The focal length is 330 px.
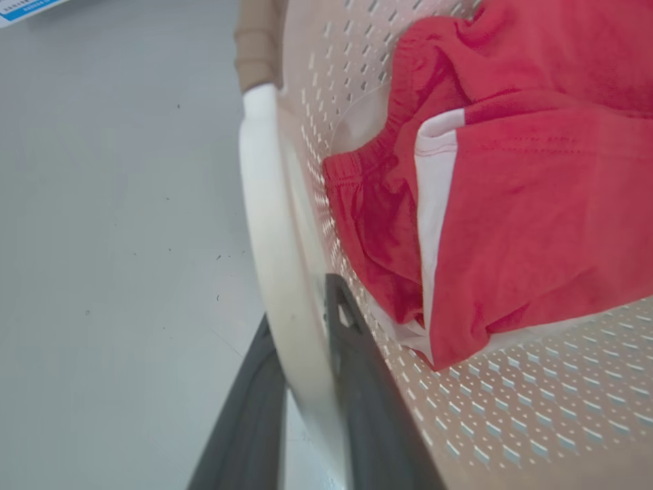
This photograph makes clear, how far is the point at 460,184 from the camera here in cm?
14.8

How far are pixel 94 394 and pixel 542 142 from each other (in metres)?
0.314

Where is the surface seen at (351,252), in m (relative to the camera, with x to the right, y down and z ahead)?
(0.012, 0.004, 0.170)

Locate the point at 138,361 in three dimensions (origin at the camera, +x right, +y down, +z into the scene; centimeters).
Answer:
(-13.3, 8.2, 23.3)

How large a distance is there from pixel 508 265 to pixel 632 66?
0.334 ft

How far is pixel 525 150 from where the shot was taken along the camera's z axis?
13.3 cm

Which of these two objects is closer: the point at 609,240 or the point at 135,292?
the point at 609,240

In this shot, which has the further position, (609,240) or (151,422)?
(151,422)

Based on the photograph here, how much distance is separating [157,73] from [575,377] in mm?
295

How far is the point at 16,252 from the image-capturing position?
0.718 feet

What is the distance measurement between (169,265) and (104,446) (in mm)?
152

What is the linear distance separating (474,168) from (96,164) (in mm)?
223

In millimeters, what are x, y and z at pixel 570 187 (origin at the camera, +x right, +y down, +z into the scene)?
(95, -22, 130)

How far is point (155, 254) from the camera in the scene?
21.9 centimetres

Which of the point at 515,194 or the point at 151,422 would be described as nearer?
the point at 515,194

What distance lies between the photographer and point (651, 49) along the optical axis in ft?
0.445

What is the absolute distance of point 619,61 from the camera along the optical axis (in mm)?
138

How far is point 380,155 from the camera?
6.96 inches

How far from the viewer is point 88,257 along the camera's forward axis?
21.9cm

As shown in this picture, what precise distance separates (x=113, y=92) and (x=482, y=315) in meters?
0.246

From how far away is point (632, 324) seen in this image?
19.3 cm
